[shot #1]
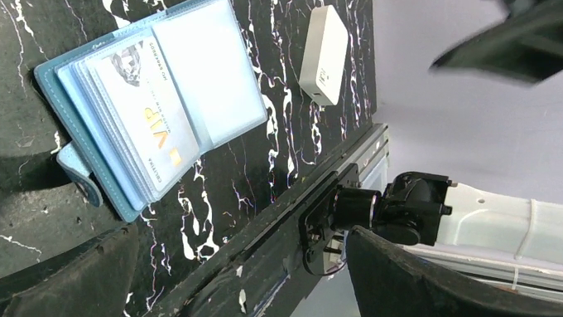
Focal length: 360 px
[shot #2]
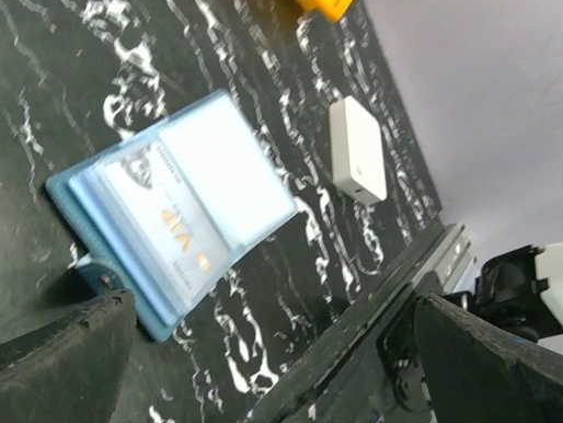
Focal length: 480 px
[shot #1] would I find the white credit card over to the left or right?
Left
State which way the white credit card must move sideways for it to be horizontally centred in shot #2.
Right
